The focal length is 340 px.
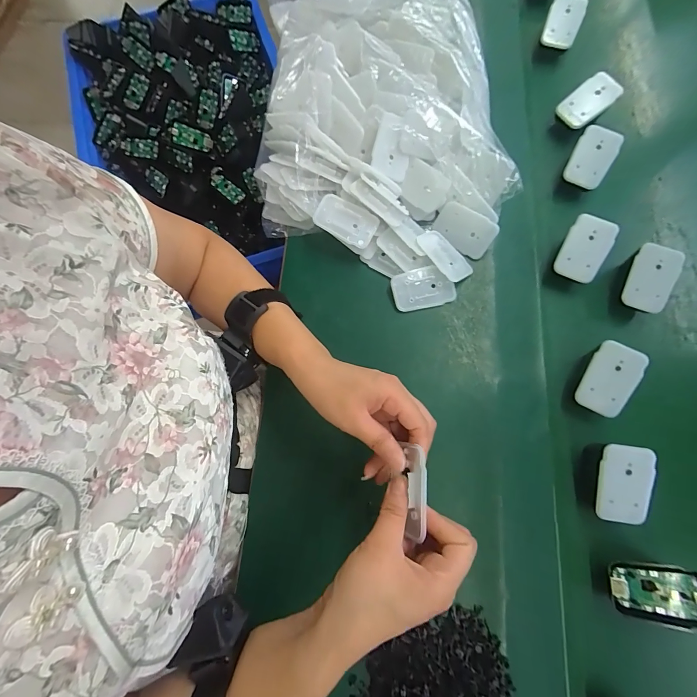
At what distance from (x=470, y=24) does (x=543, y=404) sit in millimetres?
456

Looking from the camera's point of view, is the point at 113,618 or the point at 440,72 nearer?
the point at 113,618

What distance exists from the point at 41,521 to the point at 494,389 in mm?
355

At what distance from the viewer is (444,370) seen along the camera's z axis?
369mm

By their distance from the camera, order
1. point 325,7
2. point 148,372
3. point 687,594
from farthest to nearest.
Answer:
point 325,7
point 687,594
point 148,372

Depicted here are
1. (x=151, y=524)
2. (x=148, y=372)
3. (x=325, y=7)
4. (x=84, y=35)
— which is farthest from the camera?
(x=84, y=35)

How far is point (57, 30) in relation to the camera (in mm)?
1393

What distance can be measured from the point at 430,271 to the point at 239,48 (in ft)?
2.12

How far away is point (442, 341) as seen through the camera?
1.231 ft

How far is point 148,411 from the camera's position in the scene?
205mm

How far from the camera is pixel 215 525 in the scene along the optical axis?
0.754 feet

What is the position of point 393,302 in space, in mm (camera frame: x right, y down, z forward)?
(52, -54, 391)

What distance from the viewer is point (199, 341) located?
227 mm

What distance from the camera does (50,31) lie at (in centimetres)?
140.1

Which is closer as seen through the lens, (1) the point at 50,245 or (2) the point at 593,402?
(1) the point at 50,245

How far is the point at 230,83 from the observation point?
1.989ft

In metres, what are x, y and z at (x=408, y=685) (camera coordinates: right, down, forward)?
(0.050, 0.280, 0.281)

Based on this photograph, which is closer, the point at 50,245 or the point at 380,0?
the point at 50,245

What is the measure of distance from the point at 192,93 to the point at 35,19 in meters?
1.52

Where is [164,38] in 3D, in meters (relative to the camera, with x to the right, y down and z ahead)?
(-0.343, -0.576, 0.629)

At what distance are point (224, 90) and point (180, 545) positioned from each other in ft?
2.39

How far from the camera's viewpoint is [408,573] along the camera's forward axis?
0.728 feet
